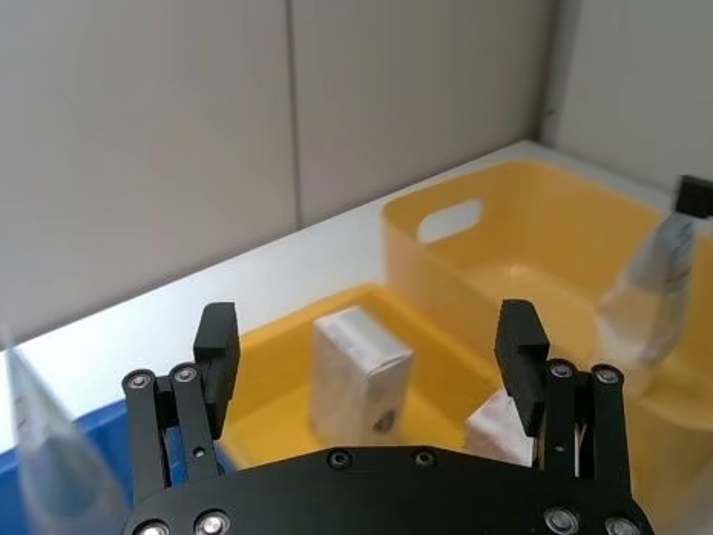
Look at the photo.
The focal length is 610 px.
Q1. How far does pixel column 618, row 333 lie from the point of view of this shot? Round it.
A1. 43 cm

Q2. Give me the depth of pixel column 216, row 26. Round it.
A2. 50 cm

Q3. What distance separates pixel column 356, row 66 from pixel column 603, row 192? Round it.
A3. 28 cm

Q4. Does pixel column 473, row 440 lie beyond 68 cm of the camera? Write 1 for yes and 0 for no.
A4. 0

